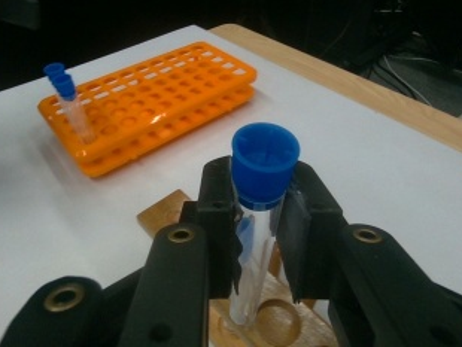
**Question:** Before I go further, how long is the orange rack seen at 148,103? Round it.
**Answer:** around 24 centimeters

